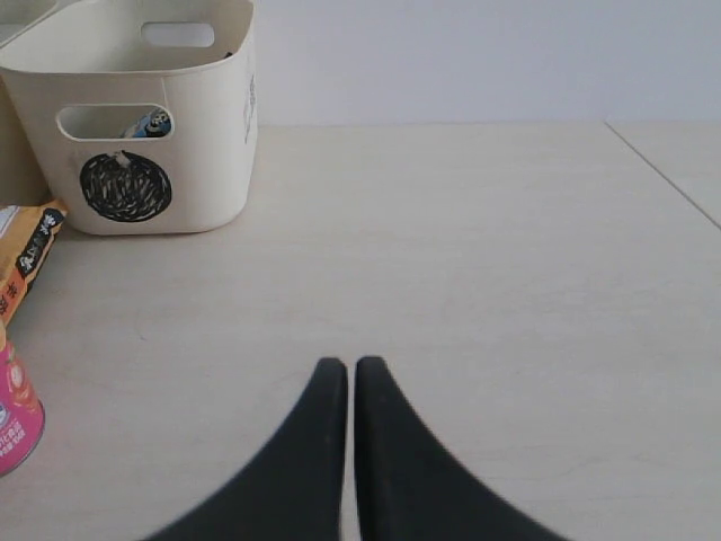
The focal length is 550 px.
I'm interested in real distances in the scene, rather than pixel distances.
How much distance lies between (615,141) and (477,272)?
0.321 meters

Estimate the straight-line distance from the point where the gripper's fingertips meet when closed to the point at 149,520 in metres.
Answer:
0.209

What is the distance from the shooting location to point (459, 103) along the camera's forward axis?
0.667 meters

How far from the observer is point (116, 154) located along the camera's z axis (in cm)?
41.9

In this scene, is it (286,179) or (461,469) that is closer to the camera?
(461,469)

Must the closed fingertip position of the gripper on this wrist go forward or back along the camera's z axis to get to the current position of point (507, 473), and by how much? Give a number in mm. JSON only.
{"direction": "forward", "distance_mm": 174}

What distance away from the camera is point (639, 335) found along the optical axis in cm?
38.1

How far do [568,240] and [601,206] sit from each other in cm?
7.4

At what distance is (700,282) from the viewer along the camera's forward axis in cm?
42.9

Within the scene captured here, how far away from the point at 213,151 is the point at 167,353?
16.1 cm

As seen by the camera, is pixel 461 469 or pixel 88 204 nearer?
pixel 461 469

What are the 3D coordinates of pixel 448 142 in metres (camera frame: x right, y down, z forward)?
(0.104, -0.120, 0.640)

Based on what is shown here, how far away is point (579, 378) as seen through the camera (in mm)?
348

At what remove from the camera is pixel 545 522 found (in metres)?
0.273

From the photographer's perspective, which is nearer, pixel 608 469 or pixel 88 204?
pixel 608 469

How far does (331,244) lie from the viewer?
46.8 centimetres

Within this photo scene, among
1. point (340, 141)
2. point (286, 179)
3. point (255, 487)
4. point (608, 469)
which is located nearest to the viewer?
point (255, 487)

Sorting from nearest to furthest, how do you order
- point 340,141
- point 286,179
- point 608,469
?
point 608,469 < point 286,179 < point 340,141

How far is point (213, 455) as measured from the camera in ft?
0.992

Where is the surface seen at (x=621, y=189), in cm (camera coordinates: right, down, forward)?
(25.7, -5.5, 54.7)

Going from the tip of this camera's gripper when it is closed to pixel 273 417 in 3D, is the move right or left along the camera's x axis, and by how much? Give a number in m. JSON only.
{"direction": "left", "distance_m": 0.049}

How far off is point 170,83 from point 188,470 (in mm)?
252

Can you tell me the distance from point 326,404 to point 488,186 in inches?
19.12

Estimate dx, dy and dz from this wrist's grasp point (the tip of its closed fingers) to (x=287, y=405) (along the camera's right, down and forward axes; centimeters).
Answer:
(-4.1, 6.2, 21.0)

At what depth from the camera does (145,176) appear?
43.3 centimetres

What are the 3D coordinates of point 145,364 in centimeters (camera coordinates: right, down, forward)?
(-13.6, 7.5, 35.6)

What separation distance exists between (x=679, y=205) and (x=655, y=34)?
227mm
